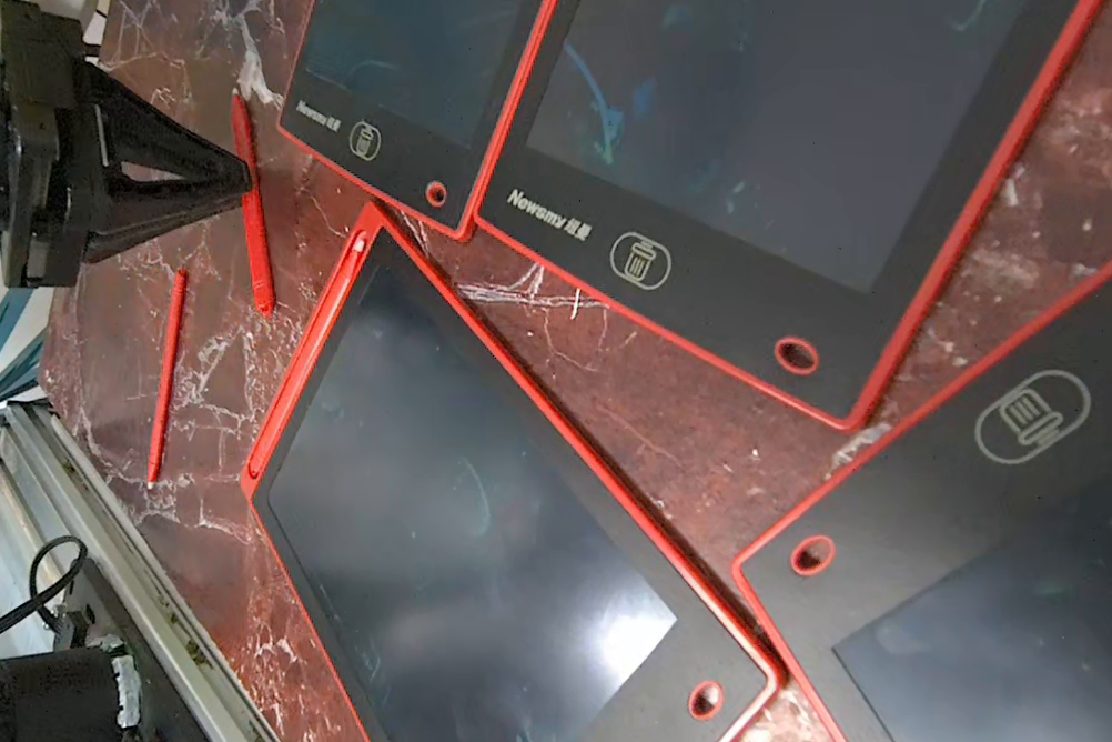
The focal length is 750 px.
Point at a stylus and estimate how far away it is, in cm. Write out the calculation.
Pixel: (245, 134)
Edges: (238, 91), (266, 315)
Size in the image = √((266 − 238)² + (315 − 91)²) = 226 px
Physical size ≈ 11.7 cm
Depth = focal length × physical size ÷ size in the image = 750 × 11.7 ÷ 226 = 38.8 cm
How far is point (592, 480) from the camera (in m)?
0.223
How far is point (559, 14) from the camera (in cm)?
24.0
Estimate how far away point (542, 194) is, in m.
0.240
